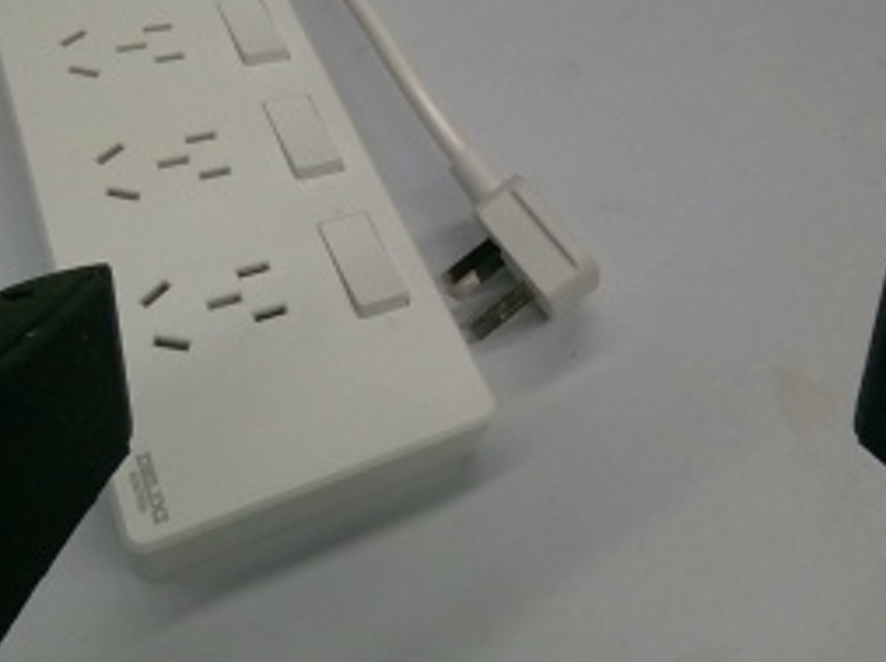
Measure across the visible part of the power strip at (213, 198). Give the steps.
Physical size ≈ 8.3 cm
Opposite edges: (51, 240), (369, 158)
Size in pixels = √((369 - 51)² + (240 - 158)²) = 328 px
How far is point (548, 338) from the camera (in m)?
0.220
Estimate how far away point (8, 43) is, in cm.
20.8
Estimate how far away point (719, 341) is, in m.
0.233
